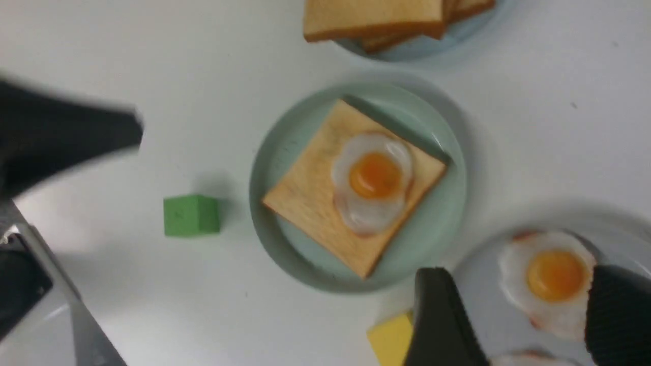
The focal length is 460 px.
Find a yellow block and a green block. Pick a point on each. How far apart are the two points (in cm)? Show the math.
Yellow block: pixel (389, 336), depth ≈ 34.6 cm
Green block: pixel (190, 210), depth ≈ 40.7 cm
Difference across the image ≈ 19.2 cm
Depth difference = 40.7 − 34.6 = 6.1 cm
Total distance = √(difference across the image² + depth difference²) = √(19.2² + 6.1²) = 20.1 cm
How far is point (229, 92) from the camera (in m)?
0.454
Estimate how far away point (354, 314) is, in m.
0.390
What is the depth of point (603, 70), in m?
0.365
